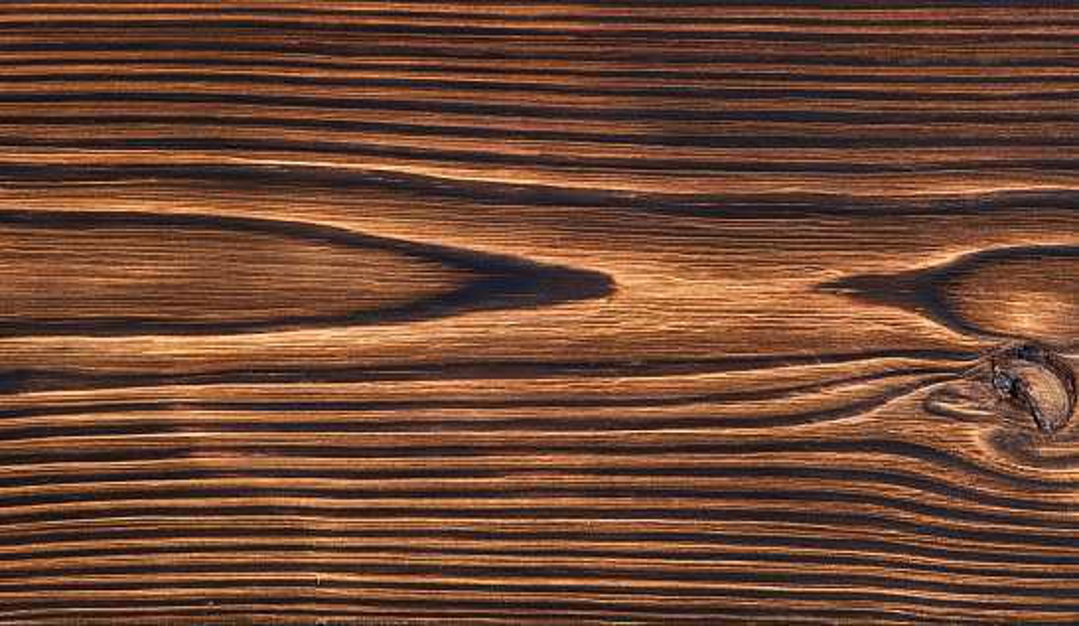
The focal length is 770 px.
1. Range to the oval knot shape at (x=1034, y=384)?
Approx. 13.6 centimeters
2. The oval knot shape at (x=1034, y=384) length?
Approx. 1.7 centimeters
